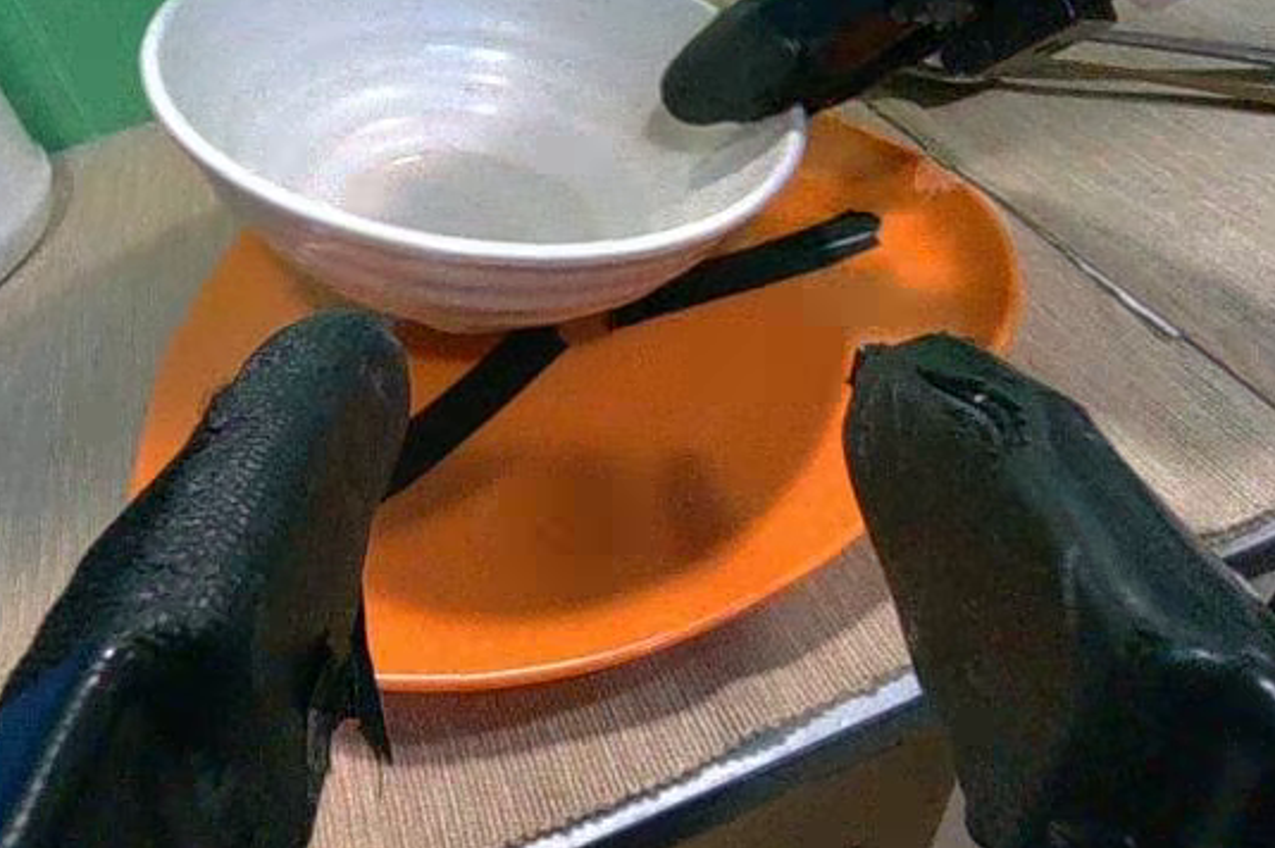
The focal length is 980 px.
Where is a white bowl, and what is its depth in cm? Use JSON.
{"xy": [423, 103], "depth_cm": 30.7}
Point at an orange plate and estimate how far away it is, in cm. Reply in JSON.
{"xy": [661, 484], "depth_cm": 22.8}
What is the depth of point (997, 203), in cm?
29.1
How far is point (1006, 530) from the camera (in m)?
0.070
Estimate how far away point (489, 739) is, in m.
0.197
